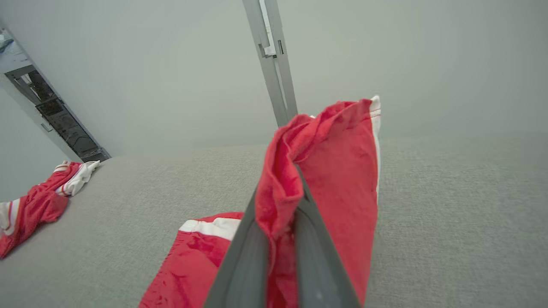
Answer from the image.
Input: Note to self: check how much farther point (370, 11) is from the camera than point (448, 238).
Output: 10.3 inches
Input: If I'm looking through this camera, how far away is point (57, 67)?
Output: 31.7 inches
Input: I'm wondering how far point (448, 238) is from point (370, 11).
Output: 18.6 inches
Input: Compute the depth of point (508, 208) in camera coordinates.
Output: 7.9 inches
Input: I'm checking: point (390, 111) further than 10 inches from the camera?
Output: yes
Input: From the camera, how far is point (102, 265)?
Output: 10.3 inches
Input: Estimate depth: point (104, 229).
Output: 12.4 inches
